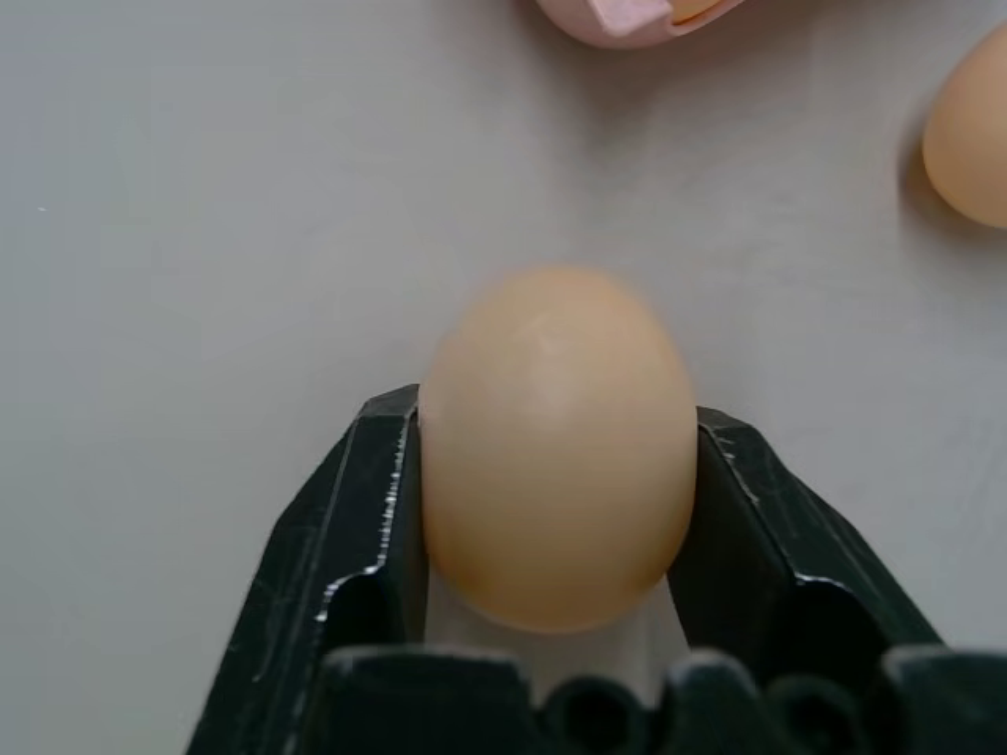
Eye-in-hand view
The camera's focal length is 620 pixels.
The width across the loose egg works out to 33 millimetres.
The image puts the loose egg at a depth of 70 millimetres.
